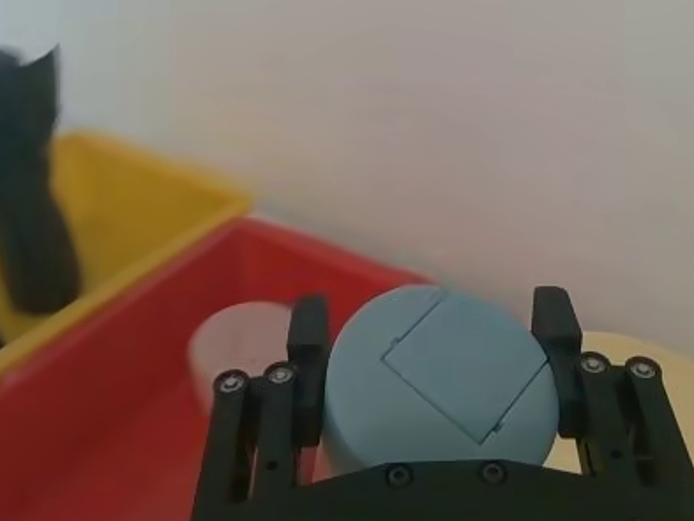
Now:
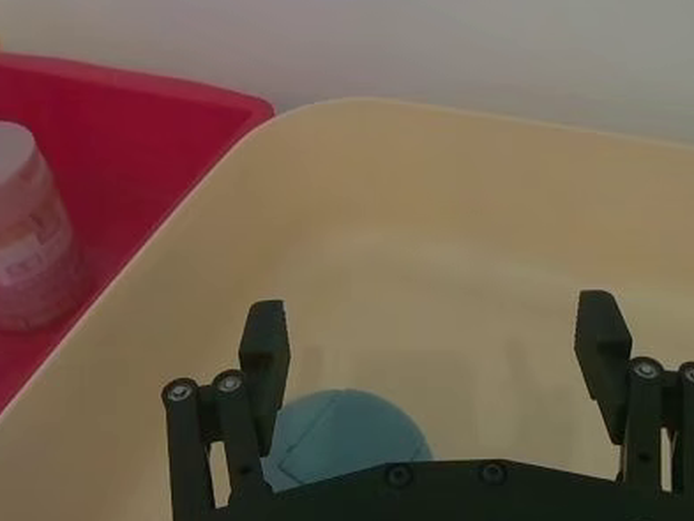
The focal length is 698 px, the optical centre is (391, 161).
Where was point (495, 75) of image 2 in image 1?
out of view
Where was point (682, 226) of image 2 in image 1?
out of view
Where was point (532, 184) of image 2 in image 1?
out of view
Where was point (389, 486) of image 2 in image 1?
on the gripper
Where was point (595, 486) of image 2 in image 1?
on the gripper
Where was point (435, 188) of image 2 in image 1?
out of view
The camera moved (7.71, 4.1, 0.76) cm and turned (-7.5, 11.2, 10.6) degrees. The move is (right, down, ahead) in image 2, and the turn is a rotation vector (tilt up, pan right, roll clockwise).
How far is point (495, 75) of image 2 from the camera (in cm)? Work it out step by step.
In image 1: out of view, so can't triangulate
Depth ≈ 32.3 cm
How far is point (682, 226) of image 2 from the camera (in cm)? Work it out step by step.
In image 1: out of view, so can't triangulate
Depth ≈ 24.5 cm
